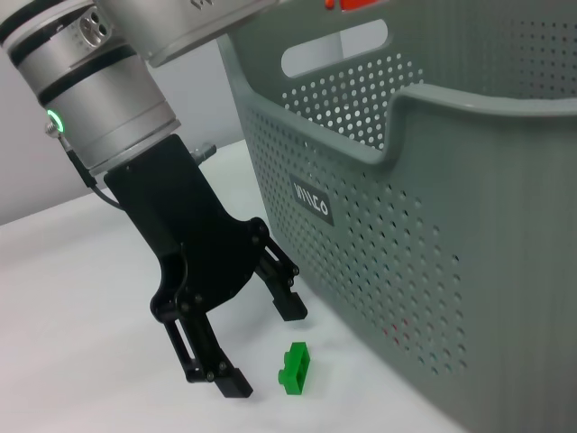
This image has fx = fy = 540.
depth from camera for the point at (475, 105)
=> 0.174 m.
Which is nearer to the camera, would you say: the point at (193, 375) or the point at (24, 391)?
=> The point at (193, 375).
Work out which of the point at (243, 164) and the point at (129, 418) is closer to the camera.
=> The point at (129, 418).
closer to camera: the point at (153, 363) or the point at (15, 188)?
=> The point at (153, 363).
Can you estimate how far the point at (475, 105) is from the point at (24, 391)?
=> 0.370 m.
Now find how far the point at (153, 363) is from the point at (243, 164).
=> 0.325 m.
